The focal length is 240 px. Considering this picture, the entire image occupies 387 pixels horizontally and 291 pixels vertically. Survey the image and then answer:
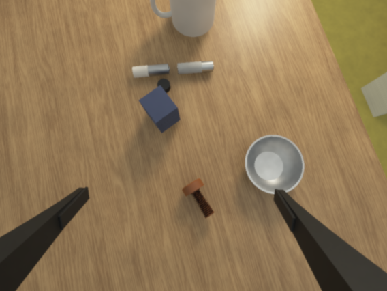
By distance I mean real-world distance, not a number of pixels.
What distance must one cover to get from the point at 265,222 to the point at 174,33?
418mm

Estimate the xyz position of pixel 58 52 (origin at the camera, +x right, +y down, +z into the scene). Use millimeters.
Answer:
(-277, -189, 492)

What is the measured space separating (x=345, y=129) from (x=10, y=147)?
0.643 meters

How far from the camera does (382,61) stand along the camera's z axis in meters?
1.394

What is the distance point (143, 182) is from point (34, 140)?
224 millimetres

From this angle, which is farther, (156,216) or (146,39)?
(146,39)

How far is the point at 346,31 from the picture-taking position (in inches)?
56.44

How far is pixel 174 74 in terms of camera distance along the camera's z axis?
480 millimetres

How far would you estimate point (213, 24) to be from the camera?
50.1 centimetres

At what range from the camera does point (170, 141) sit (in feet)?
1.492

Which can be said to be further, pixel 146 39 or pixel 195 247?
pixel 146 39

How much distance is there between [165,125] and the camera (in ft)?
1.430

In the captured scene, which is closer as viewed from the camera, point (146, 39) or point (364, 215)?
point (364, 215)

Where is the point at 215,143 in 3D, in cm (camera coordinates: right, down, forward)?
(4.2, -0.3, 45.3)

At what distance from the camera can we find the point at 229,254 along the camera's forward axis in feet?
1.363

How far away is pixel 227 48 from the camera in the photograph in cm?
49.0

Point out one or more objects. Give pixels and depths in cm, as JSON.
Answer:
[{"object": "mug", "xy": [188, 4], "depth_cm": 41.2}, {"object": "cap", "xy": [164, 85], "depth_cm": 46.0}, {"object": "battery", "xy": [195, 67], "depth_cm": 46.1}, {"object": "bolt", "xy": [198, 196], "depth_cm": 41.0}, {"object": "block", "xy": [160, 108], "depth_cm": 39.4}, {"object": "bowl", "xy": [274, 164], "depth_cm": 44.0}]

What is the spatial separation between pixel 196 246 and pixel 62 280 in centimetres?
23.1
